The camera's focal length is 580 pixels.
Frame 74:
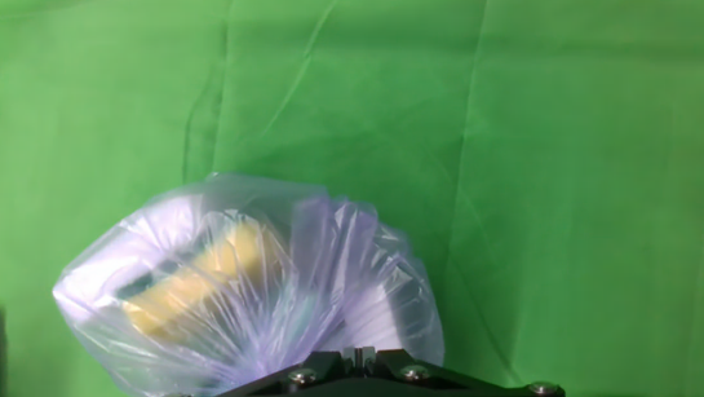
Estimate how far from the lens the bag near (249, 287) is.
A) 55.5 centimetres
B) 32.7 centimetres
B
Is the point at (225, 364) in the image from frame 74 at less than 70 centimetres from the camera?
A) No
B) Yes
B
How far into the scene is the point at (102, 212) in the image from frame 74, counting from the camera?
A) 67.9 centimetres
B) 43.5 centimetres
B
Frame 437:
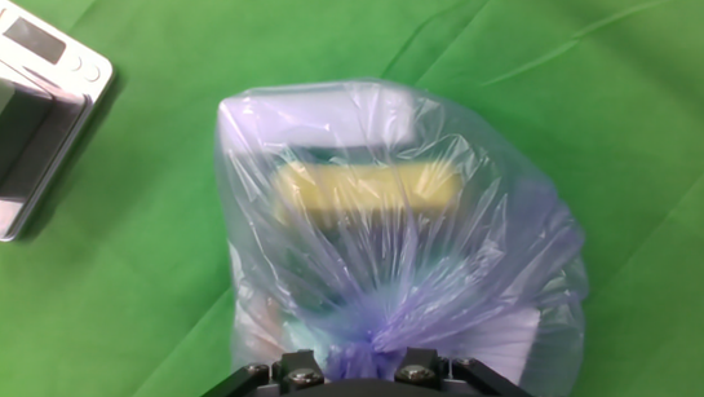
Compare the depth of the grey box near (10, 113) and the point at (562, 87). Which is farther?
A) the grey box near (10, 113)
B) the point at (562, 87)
B
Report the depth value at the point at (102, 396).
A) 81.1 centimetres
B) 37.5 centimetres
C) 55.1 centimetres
B
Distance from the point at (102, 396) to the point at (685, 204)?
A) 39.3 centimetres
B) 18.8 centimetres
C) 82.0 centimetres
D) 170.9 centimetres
A
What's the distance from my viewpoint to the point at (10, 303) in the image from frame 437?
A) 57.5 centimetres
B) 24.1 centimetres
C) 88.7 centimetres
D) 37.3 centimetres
D
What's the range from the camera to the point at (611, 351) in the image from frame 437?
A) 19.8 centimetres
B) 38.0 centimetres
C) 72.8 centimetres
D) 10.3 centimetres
B
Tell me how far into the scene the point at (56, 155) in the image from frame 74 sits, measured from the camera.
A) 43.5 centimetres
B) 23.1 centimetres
A
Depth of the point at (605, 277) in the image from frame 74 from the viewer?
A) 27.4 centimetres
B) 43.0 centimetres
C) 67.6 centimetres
B
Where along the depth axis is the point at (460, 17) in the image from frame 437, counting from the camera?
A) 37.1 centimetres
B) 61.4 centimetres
A
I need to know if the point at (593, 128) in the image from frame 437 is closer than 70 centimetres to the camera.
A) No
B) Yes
B
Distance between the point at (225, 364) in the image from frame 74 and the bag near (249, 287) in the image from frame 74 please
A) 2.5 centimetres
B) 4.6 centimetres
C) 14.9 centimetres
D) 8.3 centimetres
B
